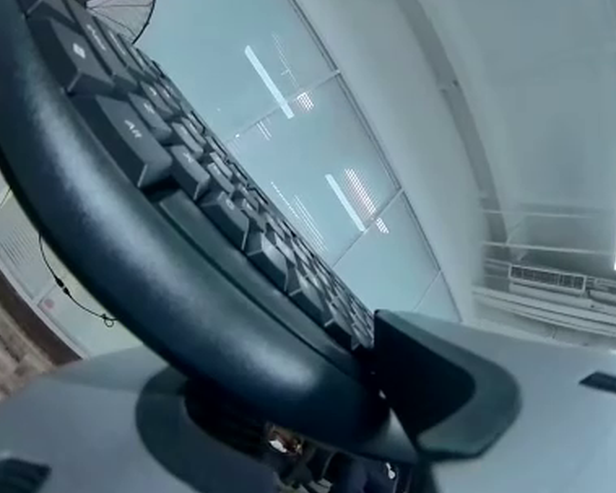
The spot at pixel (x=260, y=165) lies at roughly 134 cm from the camera.
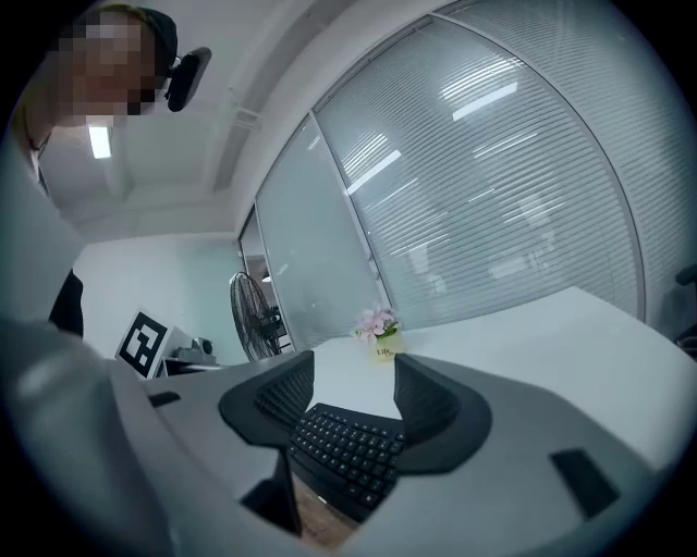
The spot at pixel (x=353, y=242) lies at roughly 81 cm from the camera.
